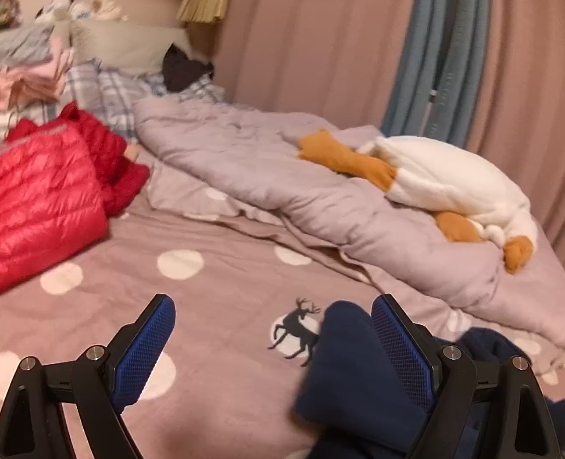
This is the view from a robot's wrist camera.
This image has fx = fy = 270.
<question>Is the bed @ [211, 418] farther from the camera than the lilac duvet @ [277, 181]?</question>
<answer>no</answer>
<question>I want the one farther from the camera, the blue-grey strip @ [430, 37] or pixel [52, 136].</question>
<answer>the blue-grey strip @ [430, 37]</answer>
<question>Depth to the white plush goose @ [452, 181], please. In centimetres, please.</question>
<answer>50.8 centimetres</answer>
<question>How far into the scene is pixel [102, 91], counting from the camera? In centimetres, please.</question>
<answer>63.1 centimetres</answer>
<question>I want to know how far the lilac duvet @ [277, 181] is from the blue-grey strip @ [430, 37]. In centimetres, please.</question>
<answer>97.4 centimetres</answer>
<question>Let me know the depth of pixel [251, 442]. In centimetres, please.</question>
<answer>18.6 centimetres</answer>
